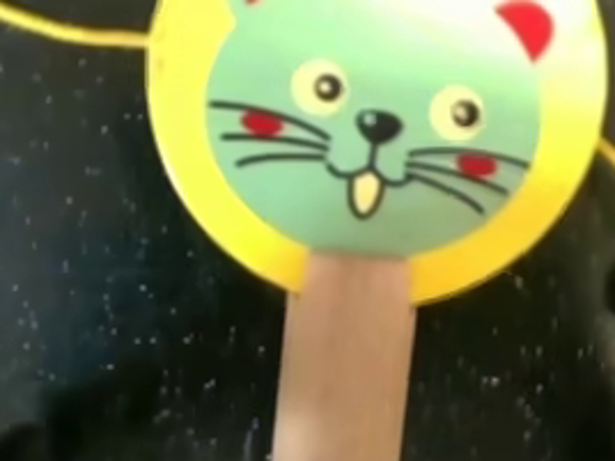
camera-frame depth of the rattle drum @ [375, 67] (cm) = 8.5
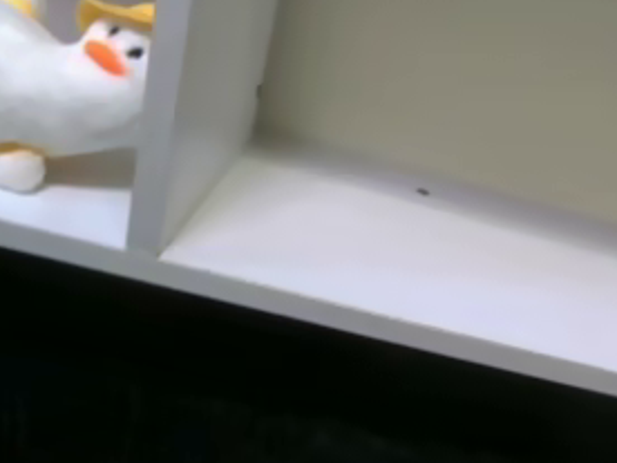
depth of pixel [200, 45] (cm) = 31.6
